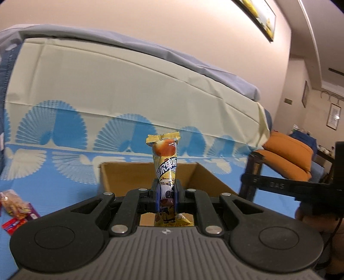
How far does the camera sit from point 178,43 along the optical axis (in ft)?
2.39

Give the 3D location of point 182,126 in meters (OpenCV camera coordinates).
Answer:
(0.068, -0.081, 0.730)

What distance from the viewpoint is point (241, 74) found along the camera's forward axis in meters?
1.06

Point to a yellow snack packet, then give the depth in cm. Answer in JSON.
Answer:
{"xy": [165, 159], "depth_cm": 15.0}

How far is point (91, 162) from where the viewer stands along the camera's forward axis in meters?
0.51

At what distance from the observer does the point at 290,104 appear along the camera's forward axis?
7.334ft

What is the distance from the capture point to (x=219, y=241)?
51 mm

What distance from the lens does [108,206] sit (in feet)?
0.26

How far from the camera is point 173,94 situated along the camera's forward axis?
667 millimetres

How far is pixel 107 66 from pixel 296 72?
3.17 m

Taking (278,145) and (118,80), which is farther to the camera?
(278,145)

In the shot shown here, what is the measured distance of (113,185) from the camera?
1.164ft

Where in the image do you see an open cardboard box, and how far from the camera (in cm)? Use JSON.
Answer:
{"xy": [129, 172], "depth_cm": 35.9}

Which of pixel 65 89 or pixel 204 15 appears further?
pixel 204 15

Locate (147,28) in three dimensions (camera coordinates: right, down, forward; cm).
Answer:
(-9.7, -55.6, 61.9)

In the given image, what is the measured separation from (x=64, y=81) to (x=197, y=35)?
0.75 meters

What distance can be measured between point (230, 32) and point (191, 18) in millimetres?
356

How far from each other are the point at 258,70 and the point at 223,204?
152.5cm
